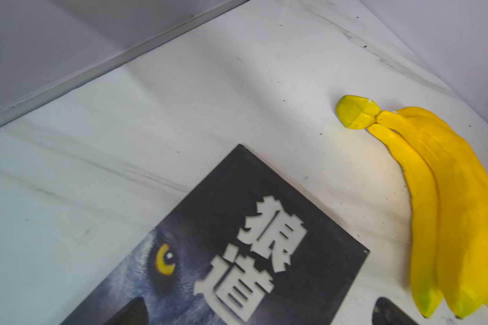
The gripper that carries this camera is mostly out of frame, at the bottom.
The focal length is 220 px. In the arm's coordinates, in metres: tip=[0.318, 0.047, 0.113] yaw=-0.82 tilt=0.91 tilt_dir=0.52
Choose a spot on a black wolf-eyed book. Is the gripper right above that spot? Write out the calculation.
Black wolf-eyed book: at (225, 263)
Going straight down, the gripper lands at: (233, 300)
Error right in the image ≈ -0.008 m
Error up in the image ≈ 0.024 m
Image right, in the arm's axes = (cos(yaw), sin(yaw)) = (cos(-0.82), sin(-0.82)) = (0.682, -0.731)
Image up, in the arm's axes = (-sin(yaw), cos(yaw)) = (0.731, 0.682)
Move = error right × image right + error up × image up = -0.008 × (0.682, -0.731) + 0.024 × (0.731, 0.682) = (0.012, 0.022) m
Goal = tip + move = (0.318, 0.047) + (0.012, 0.022) = (0.330, 0.069) m
Length of the move = √(0.012² + 0.022²) = 0.025 m
Lined up (within 0.02 m)? 0.025 ≥ 0.02, so no
